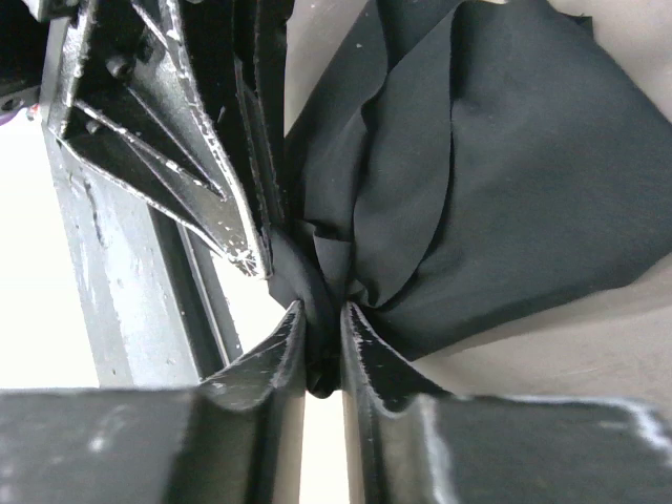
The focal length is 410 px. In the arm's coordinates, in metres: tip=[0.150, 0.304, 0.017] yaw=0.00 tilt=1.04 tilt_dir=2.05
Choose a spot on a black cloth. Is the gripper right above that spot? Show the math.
Black cloth: at (479, 175)
Spot straight below the gripper: (330, 310)
Error right in the image ≈ 0.055 m
Error up in the image ≈ 0.042 m
Image right, in the arm's axes = (cos(yaw), sin(yaw)) = (cos(0.00), sin(0.00)) = (1.000, 0.000)
Image up, in the arm's axes = (-sin(yaw), cos(yaw)) = (0.000, 1.000)
Move = error right × image right + error up × image up = 0.055 × (1.000, 0.000) + 0.042 × (0.000, 1.000) = (0.055, 0.042) m
Target = tip + move = (0.150, 0.304) + (0.055, 0.042) = (0.205, 0.346) m
Length of the move = √(0.055² + 0.042²) = 0.069 m
Lined up (within 0.02 m)? 0.069 ≥ 0.02, so no
